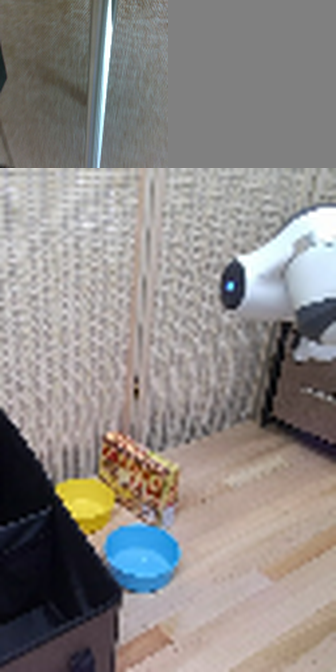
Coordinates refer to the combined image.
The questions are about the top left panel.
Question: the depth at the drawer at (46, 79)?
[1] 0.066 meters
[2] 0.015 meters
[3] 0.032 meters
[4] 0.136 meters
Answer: 4

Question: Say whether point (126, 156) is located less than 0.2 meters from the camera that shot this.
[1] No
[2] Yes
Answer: 2

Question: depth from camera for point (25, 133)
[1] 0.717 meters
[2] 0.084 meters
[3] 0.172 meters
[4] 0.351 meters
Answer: 3

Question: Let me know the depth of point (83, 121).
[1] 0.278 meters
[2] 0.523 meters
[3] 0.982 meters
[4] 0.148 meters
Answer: 4

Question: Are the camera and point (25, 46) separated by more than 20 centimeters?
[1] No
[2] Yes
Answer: 1

